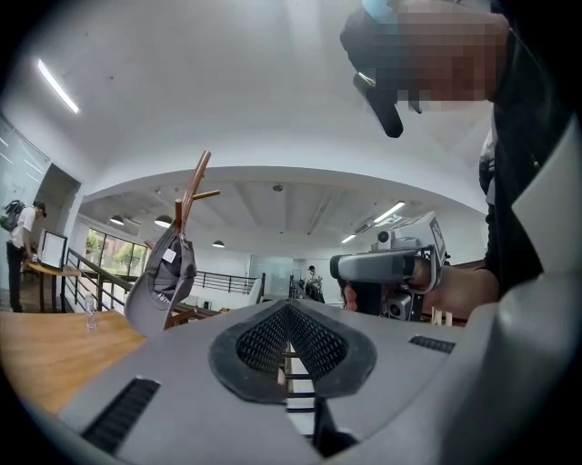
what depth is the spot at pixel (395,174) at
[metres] Roughly 1.181 m from the viewpoint.
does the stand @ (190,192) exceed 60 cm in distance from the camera No.
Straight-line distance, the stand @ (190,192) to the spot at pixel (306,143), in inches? Just about 47.8 in.
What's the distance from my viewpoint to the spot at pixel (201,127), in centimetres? Somewhere near 125.3 cm.
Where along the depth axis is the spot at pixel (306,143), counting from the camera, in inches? About 47.2 in from the camera.
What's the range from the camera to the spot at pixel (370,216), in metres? Maybe 4.404 m.
